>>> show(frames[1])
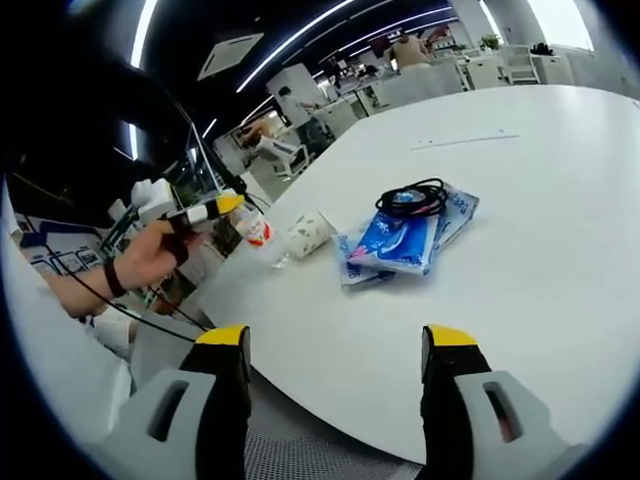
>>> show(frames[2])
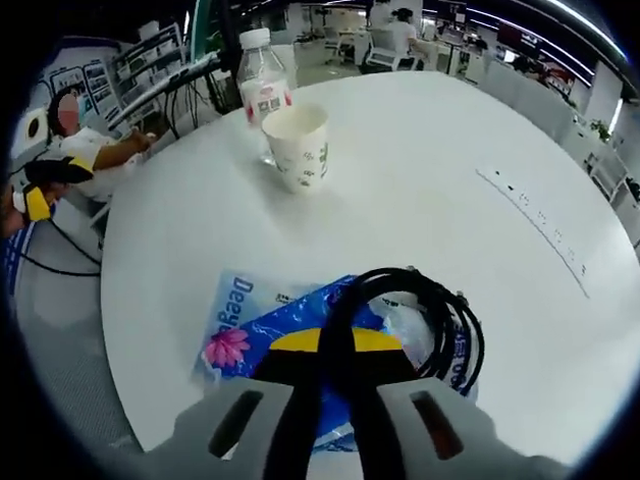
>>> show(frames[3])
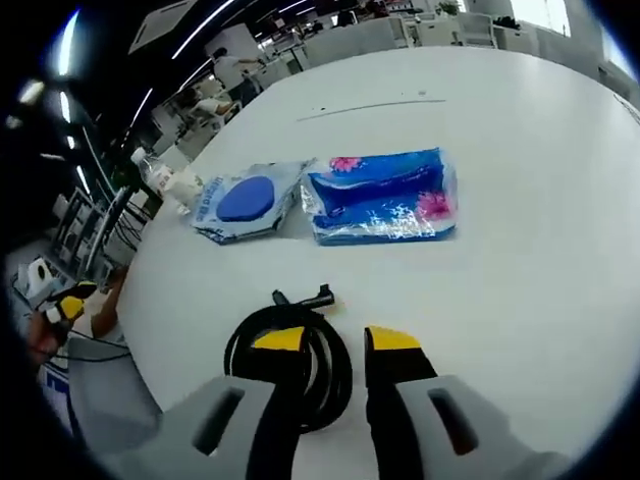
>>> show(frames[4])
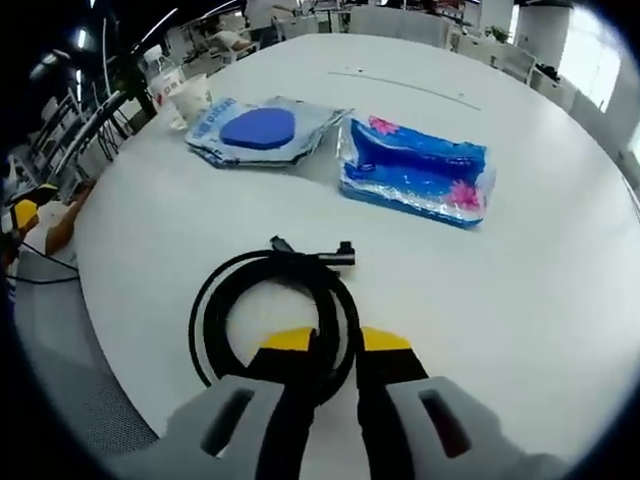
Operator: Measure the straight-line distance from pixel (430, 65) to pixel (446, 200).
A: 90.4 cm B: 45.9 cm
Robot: B
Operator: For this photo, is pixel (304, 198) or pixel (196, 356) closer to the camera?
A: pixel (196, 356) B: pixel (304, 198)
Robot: A
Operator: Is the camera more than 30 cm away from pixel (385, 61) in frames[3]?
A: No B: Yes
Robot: B
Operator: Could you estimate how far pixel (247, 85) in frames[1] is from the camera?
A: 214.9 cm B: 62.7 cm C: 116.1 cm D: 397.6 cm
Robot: D
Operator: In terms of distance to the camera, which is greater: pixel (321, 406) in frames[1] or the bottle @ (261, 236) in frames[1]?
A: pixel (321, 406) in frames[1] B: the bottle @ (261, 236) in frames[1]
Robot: B
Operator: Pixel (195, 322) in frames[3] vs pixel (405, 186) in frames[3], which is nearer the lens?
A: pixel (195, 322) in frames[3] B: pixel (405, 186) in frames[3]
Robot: B
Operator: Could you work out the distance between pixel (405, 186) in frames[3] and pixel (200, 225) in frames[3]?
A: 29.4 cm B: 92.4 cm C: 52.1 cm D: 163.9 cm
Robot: A
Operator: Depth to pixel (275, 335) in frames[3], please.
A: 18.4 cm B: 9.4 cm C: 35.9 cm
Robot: B
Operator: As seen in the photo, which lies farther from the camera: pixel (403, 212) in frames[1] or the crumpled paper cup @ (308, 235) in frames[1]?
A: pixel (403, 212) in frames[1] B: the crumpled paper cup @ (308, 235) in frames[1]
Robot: B
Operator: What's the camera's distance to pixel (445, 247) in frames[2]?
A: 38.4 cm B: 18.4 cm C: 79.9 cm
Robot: B
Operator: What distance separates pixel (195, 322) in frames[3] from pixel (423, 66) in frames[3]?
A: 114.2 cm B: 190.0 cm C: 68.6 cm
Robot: C
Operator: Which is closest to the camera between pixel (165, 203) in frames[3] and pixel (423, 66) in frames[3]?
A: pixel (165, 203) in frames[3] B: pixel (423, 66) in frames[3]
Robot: B
